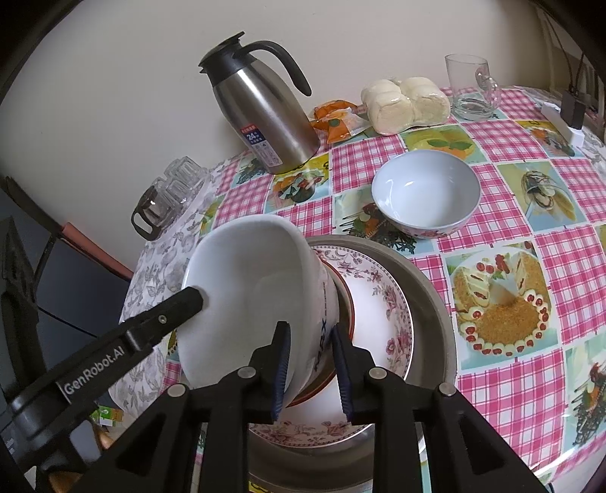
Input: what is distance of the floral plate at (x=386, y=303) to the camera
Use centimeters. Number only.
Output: 18.5
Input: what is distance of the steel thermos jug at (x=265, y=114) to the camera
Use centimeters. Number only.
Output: 31.7
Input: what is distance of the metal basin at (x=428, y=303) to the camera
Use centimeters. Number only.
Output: 15.6
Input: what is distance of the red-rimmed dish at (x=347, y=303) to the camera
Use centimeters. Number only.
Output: 15.3
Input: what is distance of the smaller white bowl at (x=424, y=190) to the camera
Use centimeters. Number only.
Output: 23.5
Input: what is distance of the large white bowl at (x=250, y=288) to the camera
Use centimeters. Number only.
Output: 17.0
